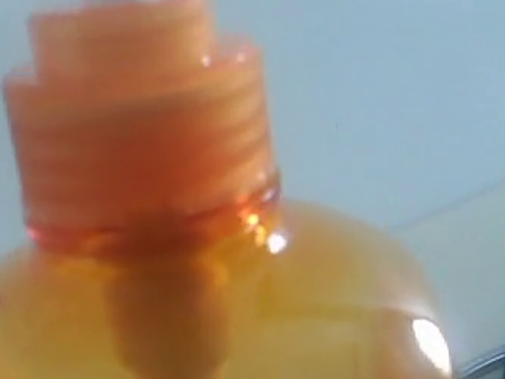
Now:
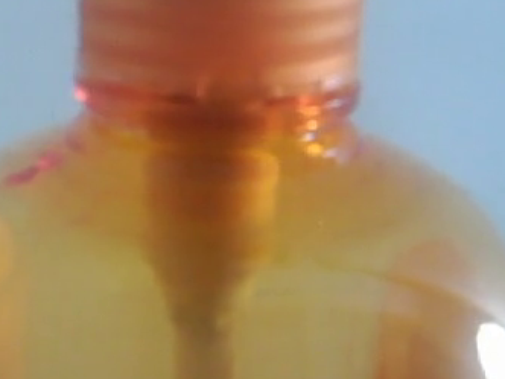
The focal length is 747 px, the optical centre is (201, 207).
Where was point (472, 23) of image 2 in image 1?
[264, 45]
